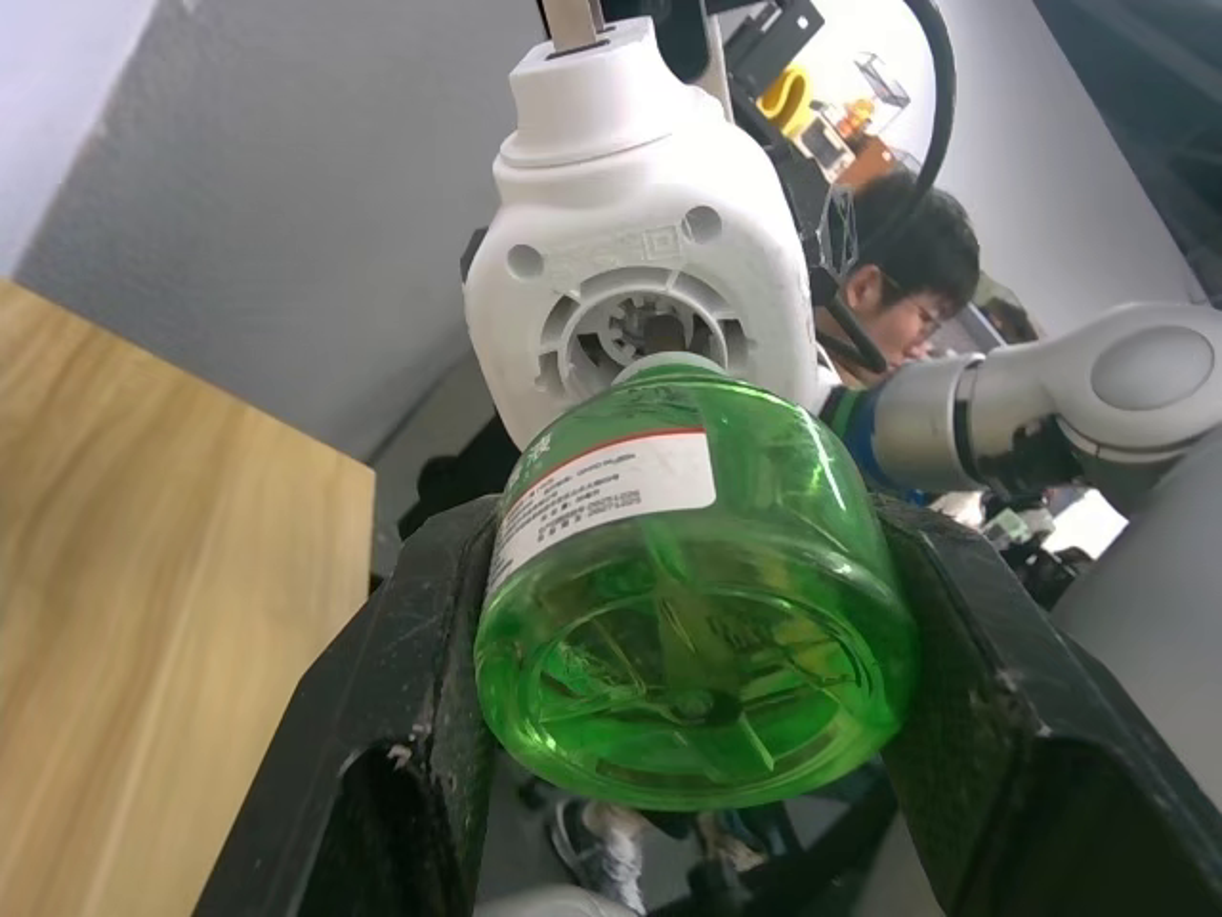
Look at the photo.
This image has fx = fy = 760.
Estimate depth: the green bottle. Report lengths in inches.
2.7 inches.
Before the grasp: does the green bottle fit within a 0.8 inches grip aperture?
No.
